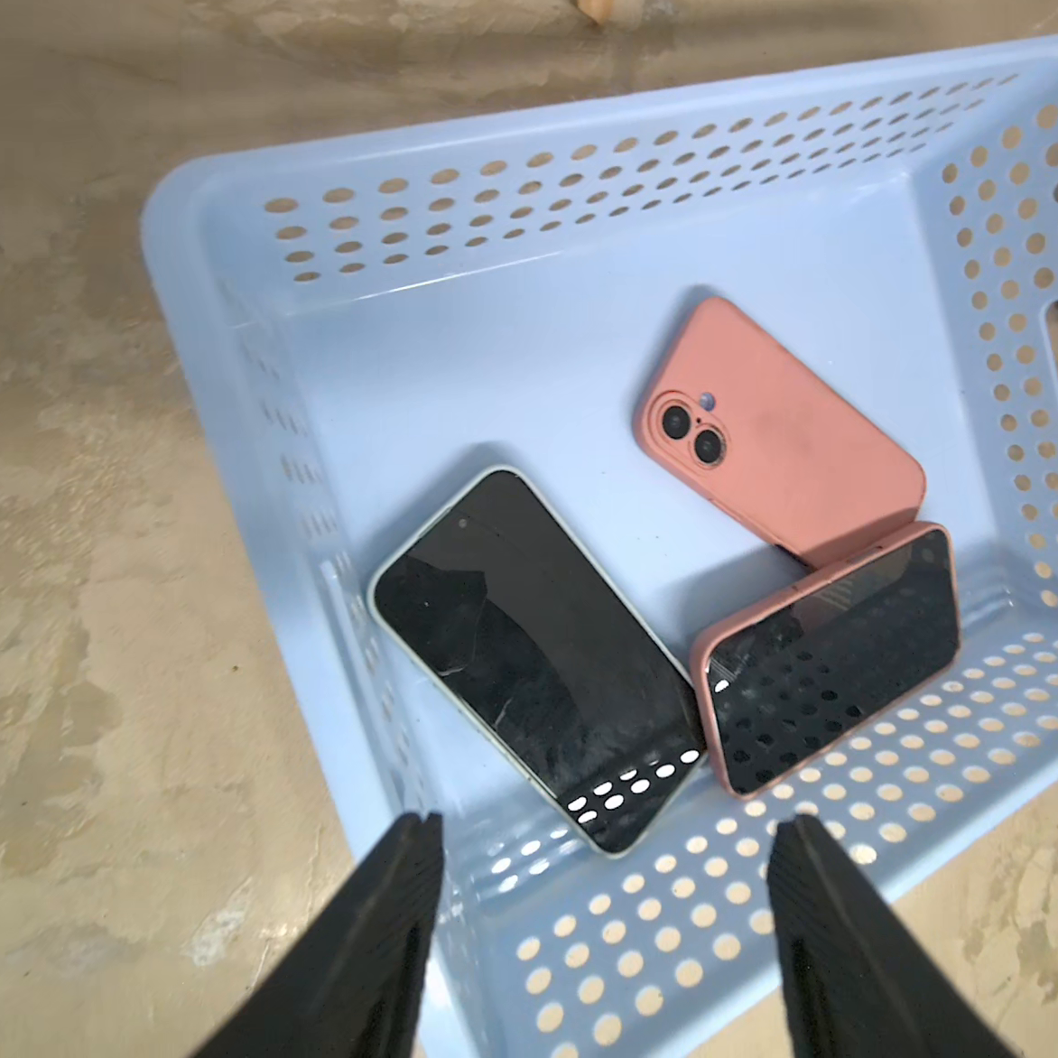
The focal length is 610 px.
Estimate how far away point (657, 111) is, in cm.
17.8
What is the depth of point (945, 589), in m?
0.292
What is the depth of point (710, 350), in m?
0.260
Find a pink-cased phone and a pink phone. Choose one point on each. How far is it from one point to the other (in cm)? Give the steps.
Pink-cased phone: pixel (745, 423), depth ≈ 26.4 cm
Pink phone: pixel (805, 664), depth ≈ 26.2 cm
Gap in the image plane ≈ 10.1 cm
Depth gap = 26.4 - 26.2 = 0.2 cm
Total distance = √(gap in the image plane² + depth gap²) = √(10.1² + 0.2²) = 10.1 cm
